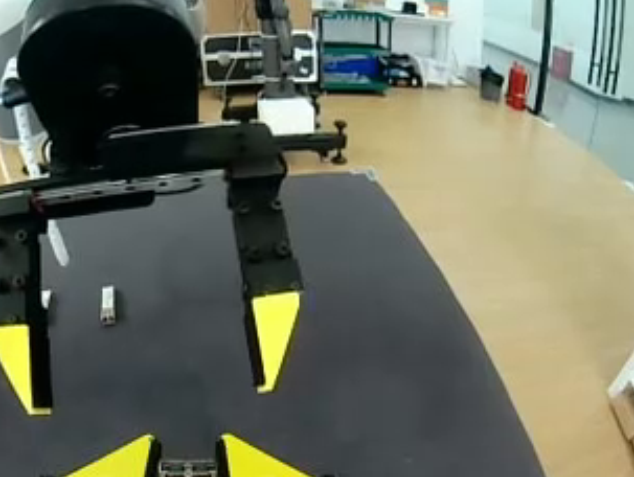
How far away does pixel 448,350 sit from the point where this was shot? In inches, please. 16.8 in
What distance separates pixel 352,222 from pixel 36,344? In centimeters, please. 49.5 cm
